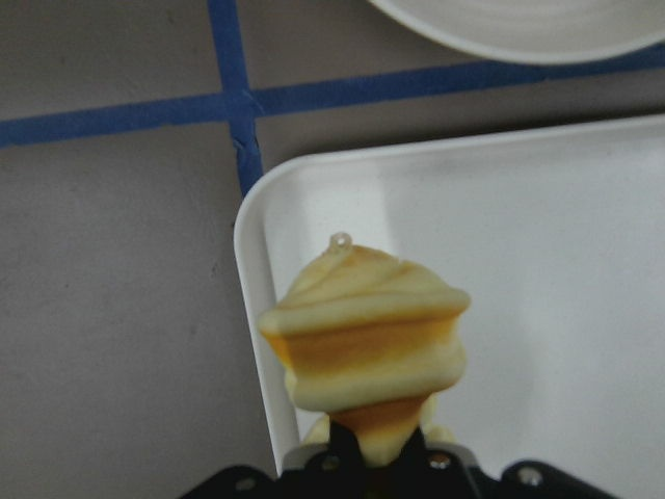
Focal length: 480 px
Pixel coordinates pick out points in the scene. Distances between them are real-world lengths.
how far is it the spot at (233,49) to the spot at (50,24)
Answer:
About 6.6 cm.
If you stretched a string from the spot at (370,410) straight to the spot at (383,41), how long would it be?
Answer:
Close to 13.0 cm.
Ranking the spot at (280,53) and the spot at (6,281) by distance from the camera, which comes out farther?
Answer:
The spot at (6,281) is further away.
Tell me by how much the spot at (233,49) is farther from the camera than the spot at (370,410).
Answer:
Approximately 5.6 cm.
